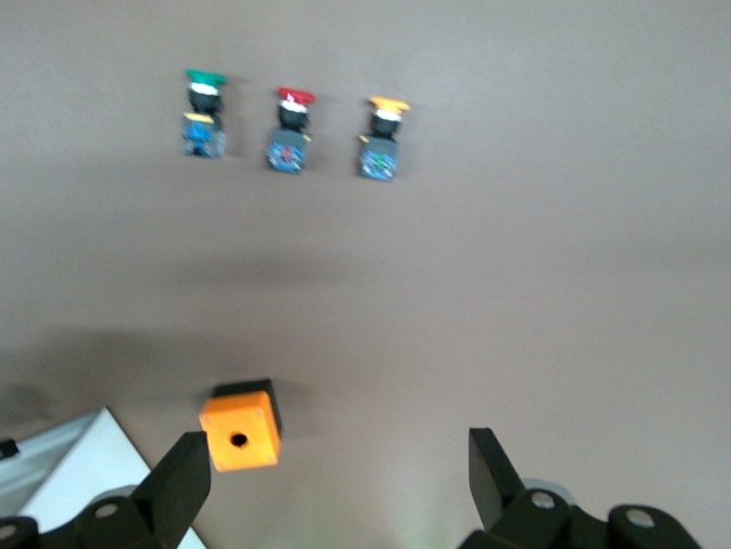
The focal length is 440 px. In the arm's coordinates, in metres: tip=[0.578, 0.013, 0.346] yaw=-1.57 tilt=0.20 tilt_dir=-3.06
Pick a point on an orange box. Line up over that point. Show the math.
Orange box: at (241, 429)
Spot straight below the gripper: (349, 232)
Gap right in the image: about -0.128 m
Gap up in the image: about -0.212 m
Image right, in the arm's axes = (cos(yaw), sin(yaw)) = (cos(-1.57), sin(-1.57)) = (0.001, -1.000)
Image up, in the arm's axes = (-sin(yaw), cos(yaw)) = (1.000, 0.001)
Move = gap right * image right + gap up * image up = -0.128 * (0.001, -1.000) + (-0.212) * (1.000, 0.001) = (-0.212, 0.128) m
New position = tip + move = (0.578, 0.013) + (-0.212, 0.128) = (0.366, 0.141) m
Length of the move = sqrt((-0.212)^2 + 0.128^2) = 0.248 m
Lined up before moving (within 0.02 m)? 0.248 >= 0.02, so no
